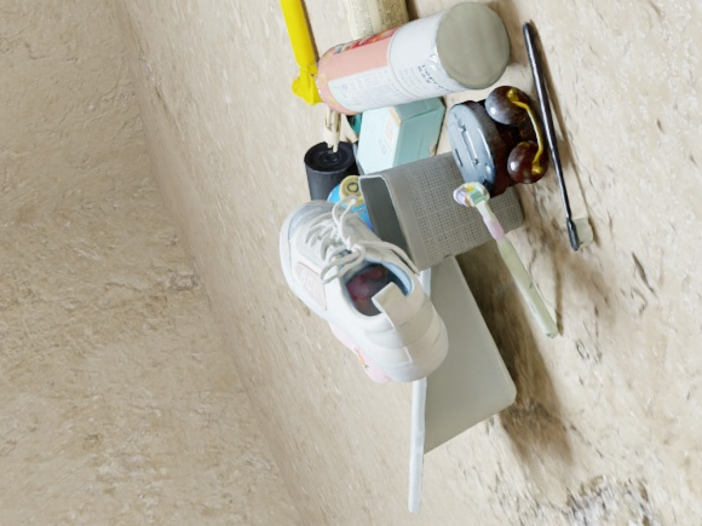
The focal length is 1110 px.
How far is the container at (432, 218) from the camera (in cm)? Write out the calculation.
Edges: (374, 231), (516, 190)
True size parallel to the image plane ≈ 13.1 cm
Size in the image = √((516 - 374)² + (231 - 190)²) = 148 px
Distance from the camera = focal length · true size / size in the image = 1110 · 13.1 / 148 = 98.2 cm
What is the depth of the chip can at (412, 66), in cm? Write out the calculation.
Edges: (316, 77), (509, 39)
True size parallel to the image plane ≈ 17.0 cm
Size in the image = √((509 - 316)² + (77 - 39)²) = 197 px
Distance from the camera = focal length · true size / size in the image = 1110 · 17.0 / 197 = 95.8 cm
